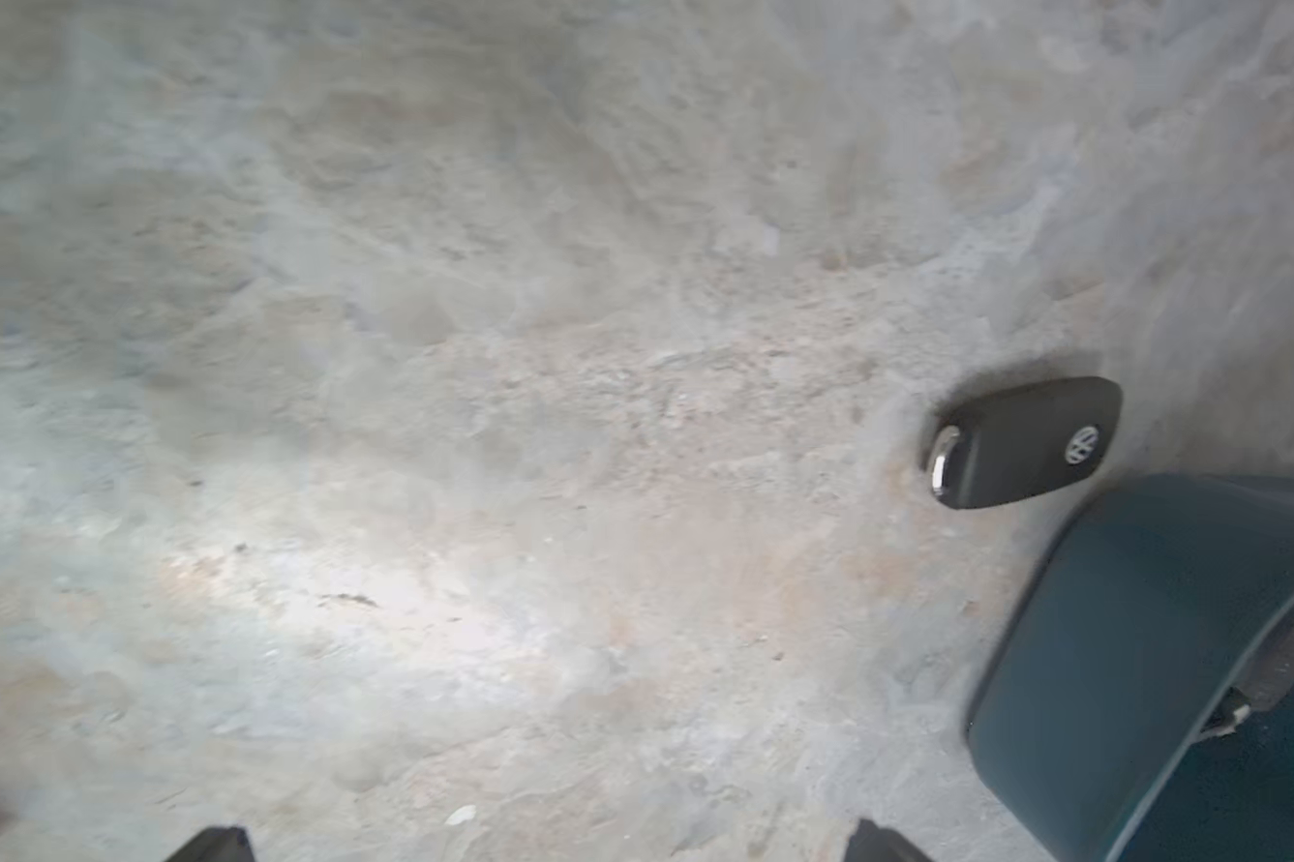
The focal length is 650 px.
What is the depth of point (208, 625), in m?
0.151
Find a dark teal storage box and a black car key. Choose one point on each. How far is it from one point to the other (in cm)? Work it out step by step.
Dark teal storage box: pixel (1188, 561), depth ≈ 20.7 cm
Black car key: pixel (1026, 440), depth ≈ 19.5 cm
Offset across the image ≈ 7.0 cm
Depth offset = 20.7 - 19.5 = 1.2 cm
Total distance = sqrt(offset across the image^2 + depth offset^2) = sqrt(7.0^2 + 1.2^2) = 7.1 cm
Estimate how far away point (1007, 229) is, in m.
0.182
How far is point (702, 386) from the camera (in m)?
0.170
